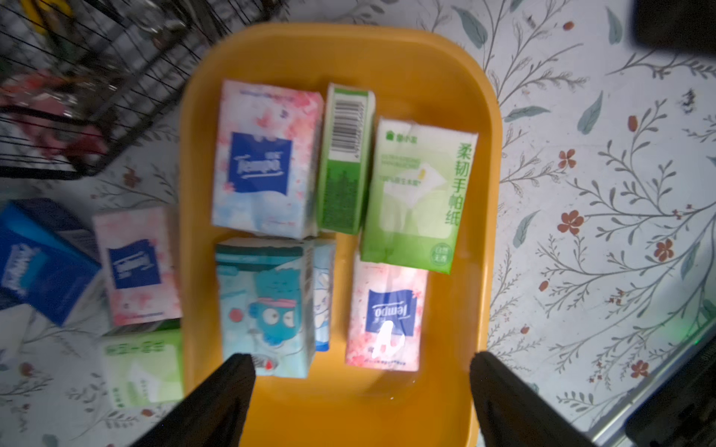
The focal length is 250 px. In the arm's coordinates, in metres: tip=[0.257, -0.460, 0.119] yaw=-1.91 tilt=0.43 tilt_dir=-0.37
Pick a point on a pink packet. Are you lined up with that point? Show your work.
Pink packet: at (389, 287)
Where the gripper would land: (355, 299)
Gap right in the picture: about 0.022 m
Gap up in the picture: about 0.008 m
Picture right, in the arm's axes = (cos(yaw), sin(yaw)) = (cos(-1.91), sin(-1.91)) = (-0.333, -0.943)
Picture up, in the arm's axes = (-sin(yaw), cos(yaw)) = (0.943, -0.333)
Move = gap right * picture right + gap up * picture up = 0.022 * (-0.333, -0.943) + 0.008 * (0.943, -0.333) = (0.000, -0.023) m
New position = tip + move = (0.257, -0.460) + (0.000, -0.023) = (0.257, -0.483) m
Length of the move = sqrt(0.000^2 + (-0.023)^2) = 0.023 m
Lined up (within 0.02 m)? 0.023 >= 0.02, so no
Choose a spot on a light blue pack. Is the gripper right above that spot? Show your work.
Light blue pack: at (264, 269)
Where the gripper would land: (355, 299)
Gap right in the picture: about -0.049 m
Gap up in the picture: about 0.025 m
Picture right, in the arm's axes = (cos(yaw), sin(yaw)) = (cos(-1.91), sin(-1.91)) = (-0.333, -0.943)
Picture up, in the arm's axes = (-sin(yaw), cos(yaw)) = (0.943, -0.333)
Move = gap right * picture right + gap up * picture up = -0.049 * (-0.333, -0.943) + 0.025 * (0.943, -0.333) = (0.040, 0.038) m
New position = tip + move = (0.257, -0.460) + (0.040, 0.038) = (0.297, -0.422) m
Length of the move = sqrt(0.040^2 + 0.038^2) = 0.055 m
Lined up (within 0.02 m)? 0.055 >= 0.02, so no
